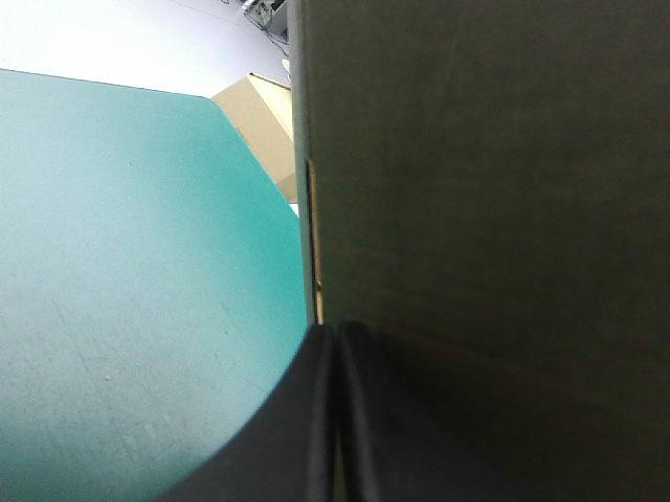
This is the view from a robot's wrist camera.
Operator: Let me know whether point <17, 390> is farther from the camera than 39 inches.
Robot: no
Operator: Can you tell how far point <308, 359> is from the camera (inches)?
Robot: 3.8
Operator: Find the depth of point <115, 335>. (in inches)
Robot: 19.3
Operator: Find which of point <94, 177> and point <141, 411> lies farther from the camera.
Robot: point <94, 177>
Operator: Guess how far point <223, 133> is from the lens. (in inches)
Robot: 36.6
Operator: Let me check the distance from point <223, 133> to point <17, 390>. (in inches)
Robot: 24.0
